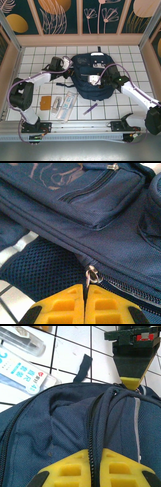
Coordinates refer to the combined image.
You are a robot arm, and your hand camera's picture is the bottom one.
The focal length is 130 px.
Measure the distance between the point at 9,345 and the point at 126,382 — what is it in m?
0.24

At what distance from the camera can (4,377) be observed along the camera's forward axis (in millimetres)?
249

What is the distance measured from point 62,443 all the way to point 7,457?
0.04 m

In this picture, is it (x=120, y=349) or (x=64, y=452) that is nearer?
(x=64, y=452)

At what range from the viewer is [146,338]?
6.46 inches

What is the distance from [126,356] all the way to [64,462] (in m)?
0.19

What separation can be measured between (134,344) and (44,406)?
14.6cm

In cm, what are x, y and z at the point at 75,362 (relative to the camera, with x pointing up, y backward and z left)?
(10.9, -33.3, 1.2)

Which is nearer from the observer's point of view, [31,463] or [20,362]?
[31,463]

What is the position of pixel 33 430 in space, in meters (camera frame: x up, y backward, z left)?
(-0.018, -0.100, 0.034)

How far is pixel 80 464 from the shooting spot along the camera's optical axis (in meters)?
0.07

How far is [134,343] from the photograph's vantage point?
0.563 feet

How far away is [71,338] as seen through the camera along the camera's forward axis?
0.36 m

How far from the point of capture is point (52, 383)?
284mm

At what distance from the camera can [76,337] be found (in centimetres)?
36.5

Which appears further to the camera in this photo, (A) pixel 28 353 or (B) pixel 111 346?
(B) pixel 111 346

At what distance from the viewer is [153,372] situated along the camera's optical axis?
45.7 centimetres

